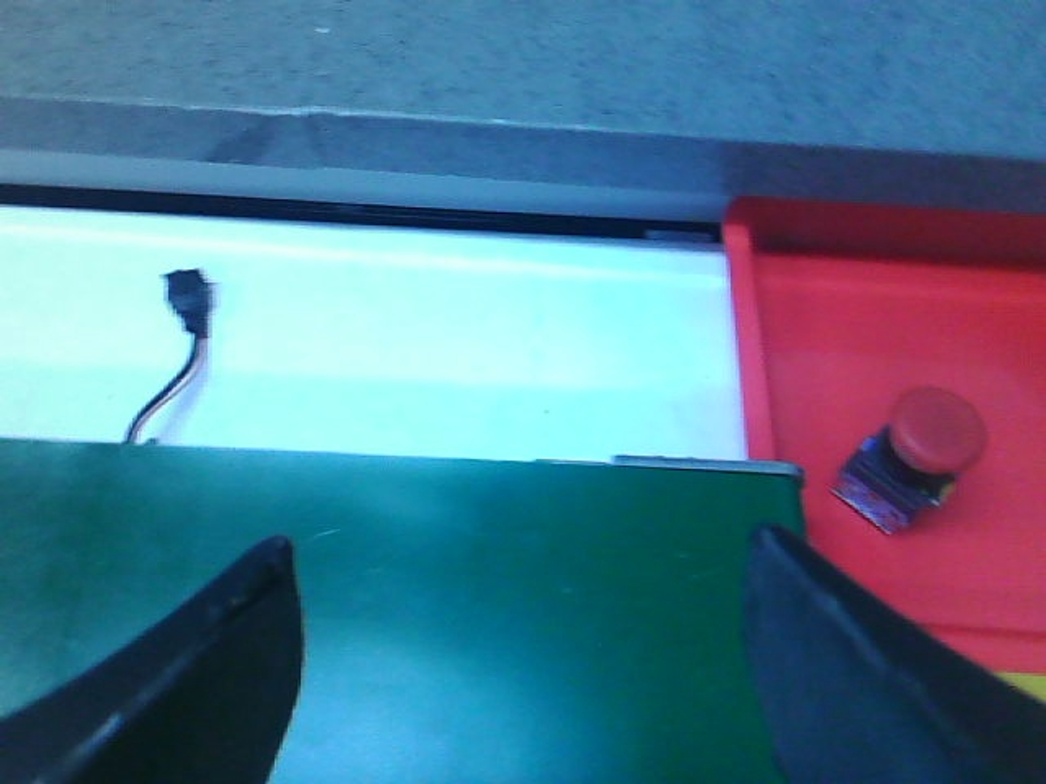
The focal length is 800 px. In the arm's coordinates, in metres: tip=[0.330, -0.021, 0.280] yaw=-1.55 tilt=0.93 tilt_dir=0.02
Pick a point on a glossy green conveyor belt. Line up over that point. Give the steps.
Glossy green conveyor belt: at (520, 621)
Where the gripper would land: (548, 771)
Error right in the picture ≈ -0.008 m
Error up in the picture ≈ 0.050 m
Picture right, in the arm's axes = (cos(yaw), sin(yaw)) = (cos(-1.55), sin(-1.55)) = (0.021, -1.000)
Picture up, in the arm's axes = (-sin(yaw), cos(yaw)) = (1.000, 0.021)
Move = error right · picture right + error up · picture up = -0.008 · (0.021, -1.000) + 0.050 · (1.000, 0.021) = (0.050, 0.009) m
Target = tip + move = (0.330, -0.021) + (0.050, 0.009) = (0.380, -0.012) m
Length of the move = √(0.050² + 0.009²) = 0.051 m
Lined up to begin with (within 0.02 m)? 0.051 ≥ 0.02, so no
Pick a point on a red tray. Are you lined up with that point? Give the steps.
Red tray: at (867, 302)
Where the gripper would land: (548, 771)
Error right in the picture ≈ 0.188 m
Error up in the picture ≈ 0.242 m
Picture right, in the arm's axes = (cos(yaw), sin(yaw)) = (cos(-1.55), sin(-1.55)) = (0.021, -1.000)
Picture up, in the arm's axes = (-sin(yaw), cos(yaw)) = (1.000, 0.021)
Move = error right · picture right + error up · picture up = 0.188 · (0.021, -1.000) + 0.242 · (1.000, 0.021) = (0.246, -0.183) m
Target = tip + move = (0.330, -0.021) + (0.246, -0.183) = (0.576, -0.204) m
Length of the move = √(0.246² + (-0.183)²) = 0.307 m
Lined up (within 0.02 m)? 0.307 ≥ 0.02, so no
